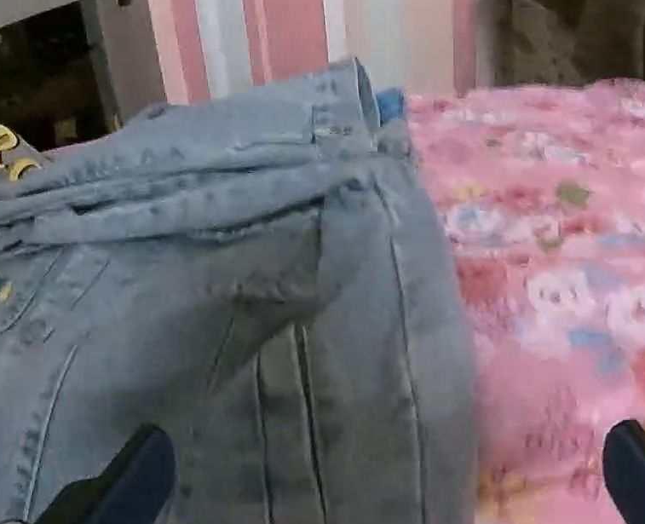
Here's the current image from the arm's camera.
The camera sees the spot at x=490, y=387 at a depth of 0.202 m.
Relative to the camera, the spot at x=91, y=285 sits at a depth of 0.304 m.
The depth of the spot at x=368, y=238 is 0.277 m.
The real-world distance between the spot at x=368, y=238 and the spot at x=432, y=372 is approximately 0.102 m.
